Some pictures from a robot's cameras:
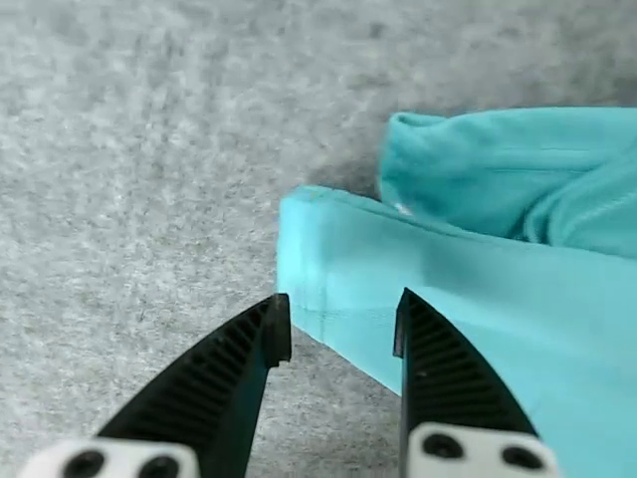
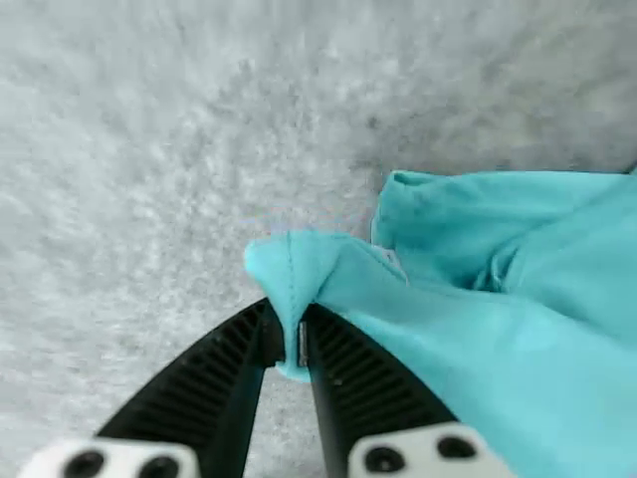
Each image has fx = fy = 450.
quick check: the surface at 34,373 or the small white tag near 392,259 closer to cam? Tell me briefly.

The small white tag near 392,259, it seems.

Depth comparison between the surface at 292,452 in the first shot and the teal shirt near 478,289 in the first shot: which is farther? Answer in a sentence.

That's the surface at 292,452 in the first shot.

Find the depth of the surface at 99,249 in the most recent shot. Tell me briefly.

Somewhere near 0.169 m.

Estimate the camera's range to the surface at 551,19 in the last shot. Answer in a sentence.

The depth is 0.132 m.

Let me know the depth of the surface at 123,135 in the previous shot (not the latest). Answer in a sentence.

The camera is 0.141 m from the surface at 123,135 in the previous shot (not the latest).

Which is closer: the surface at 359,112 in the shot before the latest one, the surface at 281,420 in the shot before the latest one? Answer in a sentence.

It looks like the surface at 359,112 in the shot before the latest one is nearer.

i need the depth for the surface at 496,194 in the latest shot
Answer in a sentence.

I'd say 0.143 m.

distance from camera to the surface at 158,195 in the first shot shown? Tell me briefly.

0.151 m or so.

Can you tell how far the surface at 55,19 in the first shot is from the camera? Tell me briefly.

0.125 m.

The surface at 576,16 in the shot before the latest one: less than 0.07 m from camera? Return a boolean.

false

